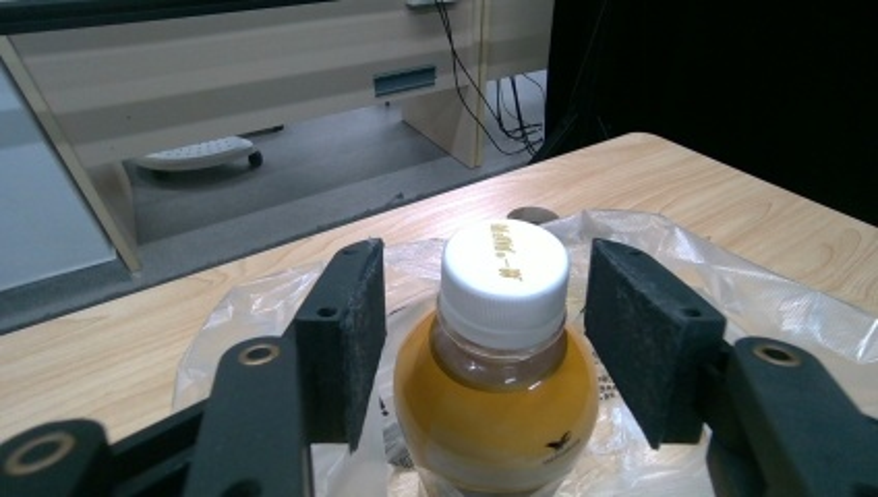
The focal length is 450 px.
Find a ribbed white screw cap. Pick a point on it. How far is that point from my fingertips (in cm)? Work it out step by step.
Where the fingertips would meet: pixel (477, 278), depth ≈ 11.4 cm
Ribbed white screw cap: pixel (504, 255), depth ≈ 10.2 cm
Ahead = object depth - fingertip depth = 10.2 - 11.4 = -1.2 cm
Right of the fingertips ≈ 0.5 cm
Down from the fingertips ≈ -0.6 cm
Total distance = sqrt(ahead^2 + right^2 + down^2) = sqrt((-1.2)^2 + 0.5^2 + (-0.6)^2) = 1.4 cm
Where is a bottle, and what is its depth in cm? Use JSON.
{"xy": [495, 379], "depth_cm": 10.7}
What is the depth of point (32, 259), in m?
1.116
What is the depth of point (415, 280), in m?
0.233
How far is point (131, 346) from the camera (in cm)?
29.4
